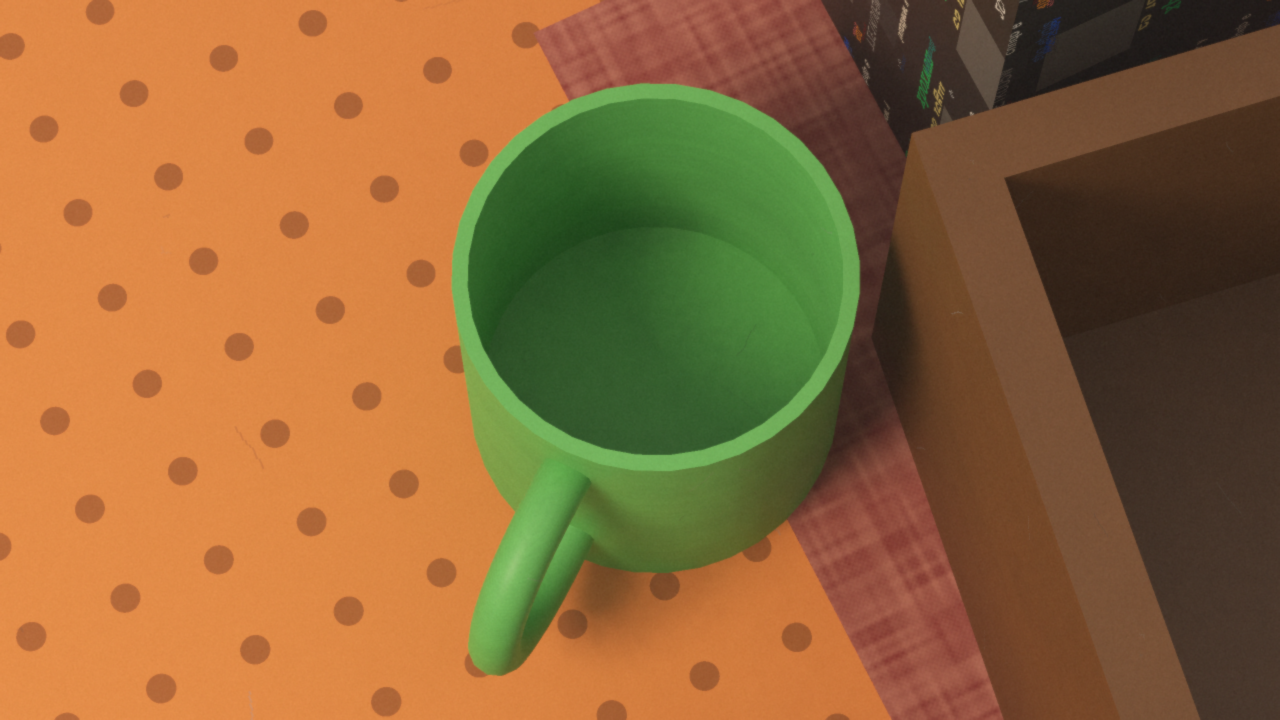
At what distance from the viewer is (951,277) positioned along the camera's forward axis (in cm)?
65.7

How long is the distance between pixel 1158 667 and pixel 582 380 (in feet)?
0.57

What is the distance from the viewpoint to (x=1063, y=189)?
0.67 m

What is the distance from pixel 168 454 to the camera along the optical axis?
2.498 feet

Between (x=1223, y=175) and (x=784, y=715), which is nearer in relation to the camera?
(x=1223, y=175)

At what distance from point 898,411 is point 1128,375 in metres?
0.05

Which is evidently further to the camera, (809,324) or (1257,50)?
(809,324)

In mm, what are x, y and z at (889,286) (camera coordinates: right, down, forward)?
(49, -14, 726)

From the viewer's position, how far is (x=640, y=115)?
70.9cm

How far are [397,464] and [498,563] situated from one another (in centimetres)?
7.9

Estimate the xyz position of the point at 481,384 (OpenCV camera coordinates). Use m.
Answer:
(-0.029, 0.005, 0.690)

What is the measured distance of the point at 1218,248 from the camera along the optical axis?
737mm

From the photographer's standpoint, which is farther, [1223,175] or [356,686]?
[356,686]

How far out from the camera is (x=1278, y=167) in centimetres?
69.7

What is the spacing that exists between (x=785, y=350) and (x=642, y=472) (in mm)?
91

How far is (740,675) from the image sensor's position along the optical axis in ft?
2.45

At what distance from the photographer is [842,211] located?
69.4 centimetres
